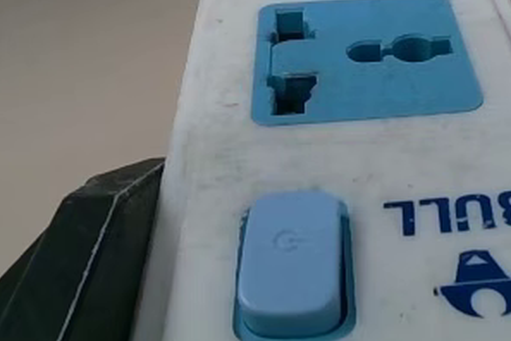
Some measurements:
Camera's view: is rightward or leftward the way to push the blue switch at [293, 290] so it ends up touching the power strip at [396, 285]?
1: leftward
2: rightward
Answer: 2
Which direction, as seen by the camera, would carry the blue switch at [293, 290] away from the power strip at [396, 285] rather than toward it: right or left?
1: left
2: right
Answer: 1
